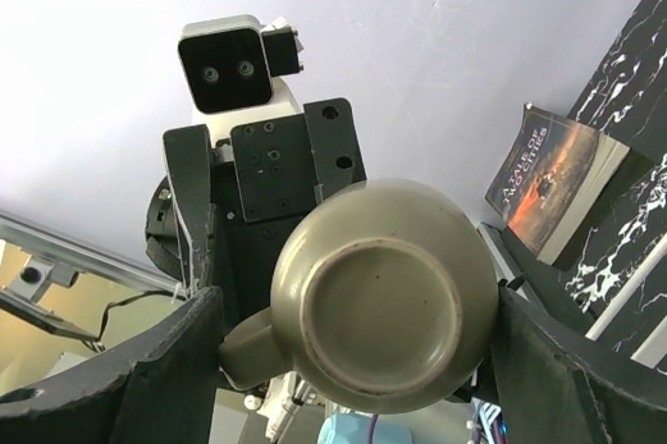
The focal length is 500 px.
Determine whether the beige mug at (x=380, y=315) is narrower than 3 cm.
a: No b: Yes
a
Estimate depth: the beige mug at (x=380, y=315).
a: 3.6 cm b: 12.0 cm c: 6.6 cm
b
